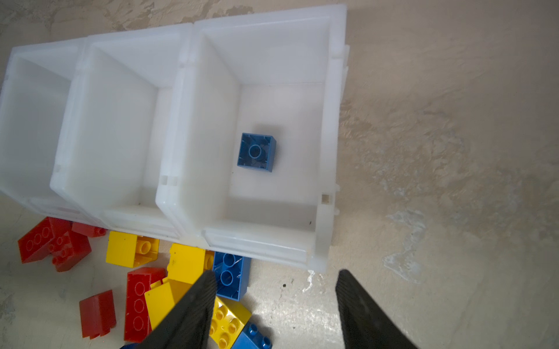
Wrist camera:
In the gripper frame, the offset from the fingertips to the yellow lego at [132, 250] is 16 cm to the left, 8 cm down and 9 cm forward.
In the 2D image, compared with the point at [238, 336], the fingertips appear higher.
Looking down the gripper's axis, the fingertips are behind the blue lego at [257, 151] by 13 cm.
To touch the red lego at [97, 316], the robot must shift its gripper 21 cm to the left, 16 cm down and 7 cm forward.
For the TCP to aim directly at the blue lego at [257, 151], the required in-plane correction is 2 cm to the left and 2 cm up.
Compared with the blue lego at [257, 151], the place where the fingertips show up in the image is lower.
